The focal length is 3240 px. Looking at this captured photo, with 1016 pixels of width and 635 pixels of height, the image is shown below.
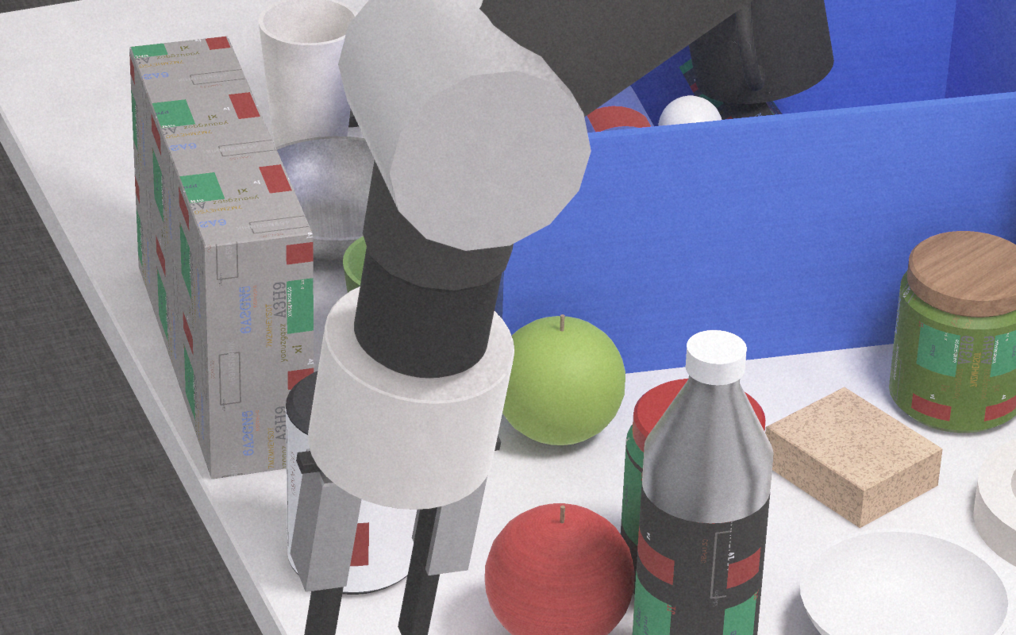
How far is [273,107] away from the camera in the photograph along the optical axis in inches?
84.50

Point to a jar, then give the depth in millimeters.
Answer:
(957,333), 1897 millimeters

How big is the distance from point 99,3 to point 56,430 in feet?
2.279

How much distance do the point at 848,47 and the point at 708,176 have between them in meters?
0.316

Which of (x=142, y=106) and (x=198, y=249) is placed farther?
(x=142, y=106)

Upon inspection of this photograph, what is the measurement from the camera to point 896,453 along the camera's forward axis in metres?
1.875

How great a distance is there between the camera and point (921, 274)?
190.4cm

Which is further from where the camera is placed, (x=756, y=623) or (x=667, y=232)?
(x=667, y=232)

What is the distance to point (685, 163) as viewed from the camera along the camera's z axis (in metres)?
1.908

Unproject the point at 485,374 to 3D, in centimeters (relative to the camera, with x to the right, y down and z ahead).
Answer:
(-1.0, 2.4, 137.0)

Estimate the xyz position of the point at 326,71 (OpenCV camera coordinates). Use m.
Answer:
(-0.118, -0.160, 2.116)

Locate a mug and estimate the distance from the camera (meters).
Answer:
(764,51), 2.036 meters

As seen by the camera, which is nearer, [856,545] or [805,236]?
[856,545]

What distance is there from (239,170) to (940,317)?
418 millimetres

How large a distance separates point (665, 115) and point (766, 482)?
39.4 cm

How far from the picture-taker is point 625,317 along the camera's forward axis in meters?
1.961

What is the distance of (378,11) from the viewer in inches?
51.41

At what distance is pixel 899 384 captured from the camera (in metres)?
1.945

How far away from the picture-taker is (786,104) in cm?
220.9
